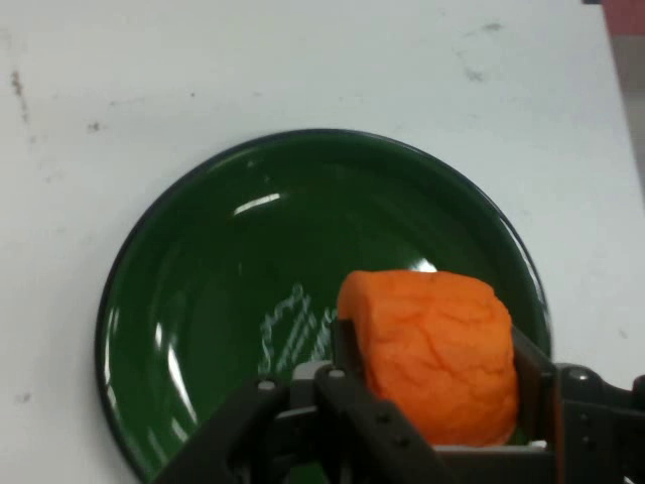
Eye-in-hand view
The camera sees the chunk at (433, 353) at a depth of 15.0 centimetres.
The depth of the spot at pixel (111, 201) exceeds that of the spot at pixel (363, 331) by 19.5 centimetres.
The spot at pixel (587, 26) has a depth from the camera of 40.9 centimetres.
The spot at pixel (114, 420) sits 28.1 centimetres from the camera.
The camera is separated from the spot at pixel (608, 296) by 34.3 centimetres.
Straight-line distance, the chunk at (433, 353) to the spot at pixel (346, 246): 19.6 centimetres.
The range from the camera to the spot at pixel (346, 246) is 34.4 centimetres.
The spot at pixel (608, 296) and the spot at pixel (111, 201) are 28.7 centimetres apart.
